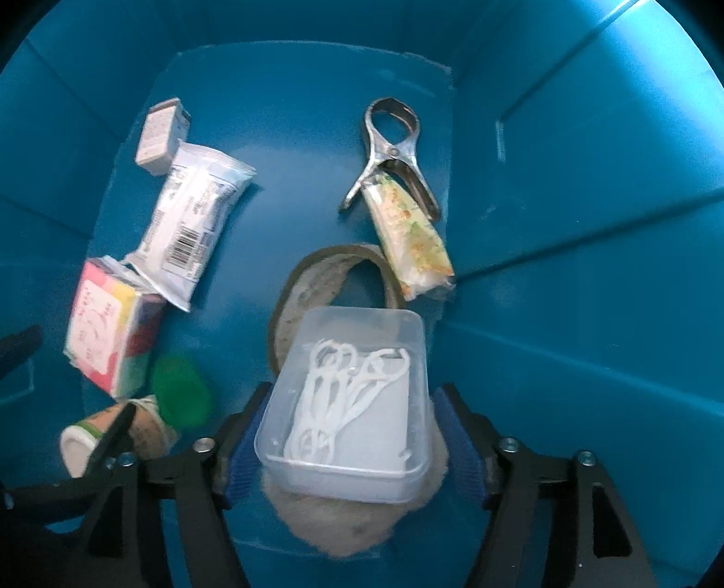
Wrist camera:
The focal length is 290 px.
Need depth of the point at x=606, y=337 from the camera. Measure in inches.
2.8
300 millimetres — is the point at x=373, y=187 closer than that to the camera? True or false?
True
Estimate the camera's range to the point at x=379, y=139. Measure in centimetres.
18.2
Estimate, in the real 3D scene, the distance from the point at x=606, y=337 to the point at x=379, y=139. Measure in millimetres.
181
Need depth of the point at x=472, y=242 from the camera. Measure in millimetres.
170
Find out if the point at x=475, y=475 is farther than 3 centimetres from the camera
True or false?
True
